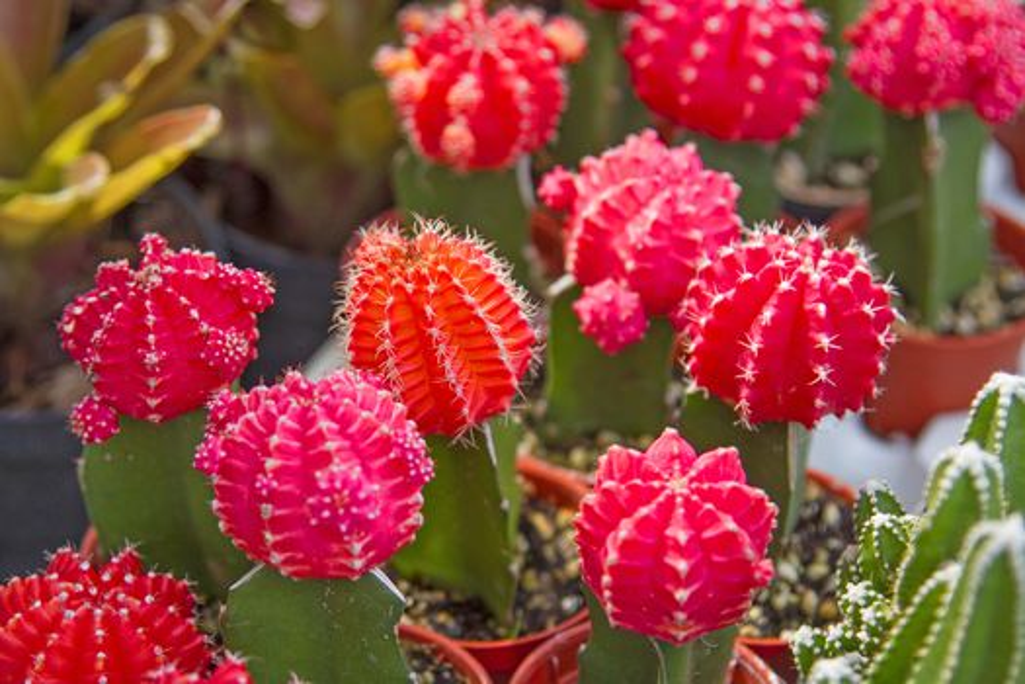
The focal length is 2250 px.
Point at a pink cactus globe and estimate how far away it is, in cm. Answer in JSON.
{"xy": [317, 473], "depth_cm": 42.0}
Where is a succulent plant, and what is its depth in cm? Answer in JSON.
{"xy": [159, 399], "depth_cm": 48.0}
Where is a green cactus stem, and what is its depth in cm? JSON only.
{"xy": [930, 210], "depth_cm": 64.4}
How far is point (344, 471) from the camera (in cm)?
42.1
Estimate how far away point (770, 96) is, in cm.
56.4
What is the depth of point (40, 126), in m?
0.668
